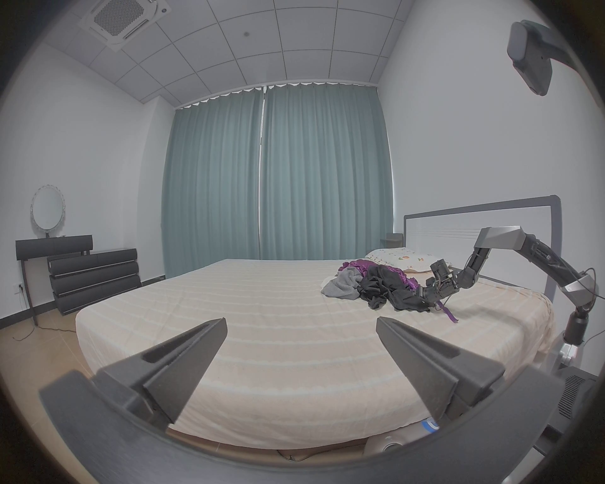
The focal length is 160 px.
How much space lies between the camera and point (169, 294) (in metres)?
0.645

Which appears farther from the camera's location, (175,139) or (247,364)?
(175,139)

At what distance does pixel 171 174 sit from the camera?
6.562 feet

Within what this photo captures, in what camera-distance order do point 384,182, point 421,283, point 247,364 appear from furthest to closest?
point 384,182, point 421,283, point 247,364

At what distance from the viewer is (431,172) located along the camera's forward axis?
3.723 feet

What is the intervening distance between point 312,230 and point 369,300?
1.408 meters

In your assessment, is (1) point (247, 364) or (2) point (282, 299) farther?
(2) point (282, 299)

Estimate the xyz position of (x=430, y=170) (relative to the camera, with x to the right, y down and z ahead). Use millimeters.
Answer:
(1139, -634, 1145)

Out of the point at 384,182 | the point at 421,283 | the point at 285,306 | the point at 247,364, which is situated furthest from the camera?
the point at 384,182

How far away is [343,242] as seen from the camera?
6.456 feet

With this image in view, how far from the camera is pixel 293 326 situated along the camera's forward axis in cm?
47.9

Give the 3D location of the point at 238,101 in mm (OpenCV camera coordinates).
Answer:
(-950, -2111, 1880)

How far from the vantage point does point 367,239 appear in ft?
6.461

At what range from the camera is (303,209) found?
1960 mm

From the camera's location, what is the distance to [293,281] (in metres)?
0.946

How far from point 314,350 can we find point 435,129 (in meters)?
1.747

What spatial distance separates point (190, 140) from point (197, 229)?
4.657ft

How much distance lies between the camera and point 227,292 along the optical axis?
0.736 metres

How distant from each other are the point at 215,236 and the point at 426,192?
246.8cm

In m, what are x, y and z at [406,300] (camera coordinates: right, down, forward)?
(0.411, 0.228, 0.555)

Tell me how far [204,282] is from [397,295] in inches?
39.96

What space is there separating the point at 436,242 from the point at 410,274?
1.561 ft

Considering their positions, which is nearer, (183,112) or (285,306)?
(285,306)
